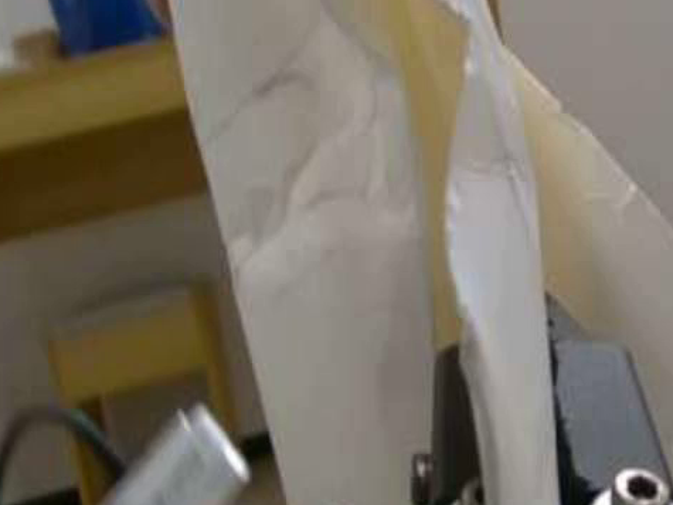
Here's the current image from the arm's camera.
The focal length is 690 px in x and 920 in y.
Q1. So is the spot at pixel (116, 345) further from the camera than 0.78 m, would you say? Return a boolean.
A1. True

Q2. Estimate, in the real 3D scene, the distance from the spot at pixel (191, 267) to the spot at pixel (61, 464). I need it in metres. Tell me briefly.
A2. Straight line: 0.51 m.

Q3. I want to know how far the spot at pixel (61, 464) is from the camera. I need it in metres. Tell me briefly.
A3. 1.93 m from the camera.

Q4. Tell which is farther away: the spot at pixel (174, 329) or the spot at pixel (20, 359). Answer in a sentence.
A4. The spot at pixel (20, 359) is deeper.

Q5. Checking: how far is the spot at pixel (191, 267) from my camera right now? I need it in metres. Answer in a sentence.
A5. The camera is 1.92 m from the spot at pixel (191, 267).

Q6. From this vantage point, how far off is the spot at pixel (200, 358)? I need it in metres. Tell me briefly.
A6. 1.68 m.

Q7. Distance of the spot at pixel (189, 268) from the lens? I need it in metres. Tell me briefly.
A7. Roughly 1.92 m from the viewpoint.

